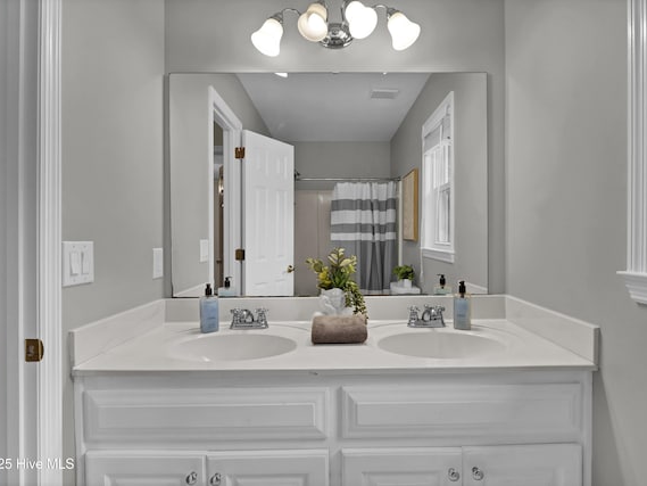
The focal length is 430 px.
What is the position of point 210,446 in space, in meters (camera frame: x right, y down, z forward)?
(-0.31, 0.57, 1.20)

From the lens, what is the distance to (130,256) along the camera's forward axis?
1.53 metres

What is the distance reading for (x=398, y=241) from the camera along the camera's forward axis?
1.83 meters

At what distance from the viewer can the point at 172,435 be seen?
120cm

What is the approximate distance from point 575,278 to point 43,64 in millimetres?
1579

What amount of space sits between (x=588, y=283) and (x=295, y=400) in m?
0.91

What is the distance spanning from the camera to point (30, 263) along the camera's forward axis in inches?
42.2

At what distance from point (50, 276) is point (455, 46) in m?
1.73

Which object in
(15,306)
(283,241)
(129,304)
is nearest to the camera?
(15,306)

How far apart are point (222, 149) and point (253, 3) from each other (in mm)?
630

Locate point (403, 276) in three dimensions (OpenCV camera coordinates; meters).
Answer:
(0.34, 0.14, 1.83)

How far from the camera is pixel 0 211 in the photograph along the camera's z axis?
1072mm

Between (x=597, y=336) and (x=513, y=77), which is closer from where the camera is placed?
(x=597, y=336)

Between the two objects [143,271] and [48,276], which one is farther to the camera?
[143,271]

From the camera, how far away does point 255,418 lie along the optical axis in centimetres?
119

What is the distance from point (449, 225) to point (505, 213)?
0.79 feet

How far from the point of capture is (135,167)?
158 centimetres

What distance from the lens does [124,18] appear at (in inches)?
58.7

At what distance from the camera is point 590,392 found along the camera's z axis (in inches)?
47.4

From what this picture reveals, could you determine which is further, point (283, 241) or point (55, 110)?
point (283, 241)

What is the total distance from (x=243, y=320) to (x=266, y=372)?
560mm

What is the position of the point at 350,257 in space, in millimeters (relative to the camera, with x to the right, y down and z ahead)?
(118, 63, 1830)

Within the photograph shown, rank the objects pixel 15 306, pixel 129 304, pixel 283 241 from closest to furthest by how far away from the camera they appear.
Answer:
pixel 15 306 < pixel 129 304 < pixel 283 241
